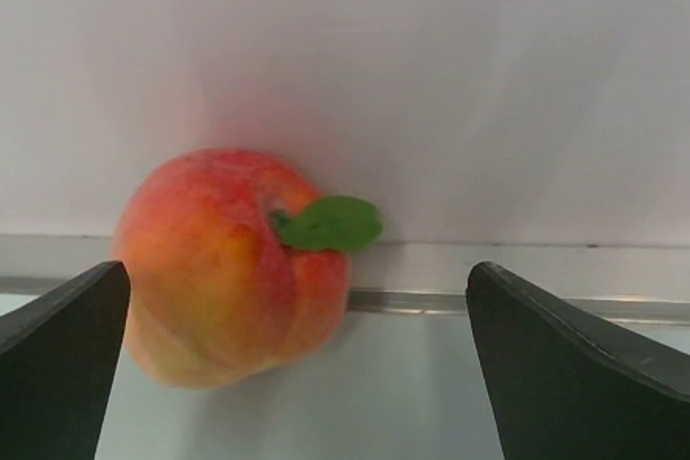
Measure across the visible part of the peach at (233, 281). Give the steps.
Physical size ≈ 6.7 cm
Edge pixels: (217, 150), (245, 375)
Apparent size = √((245 - 217)² + (375 - 150)²) = 227 px
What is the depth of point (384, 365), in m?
0.198
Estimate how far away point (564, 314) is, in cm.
10.8
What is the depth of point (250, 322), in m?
0.154
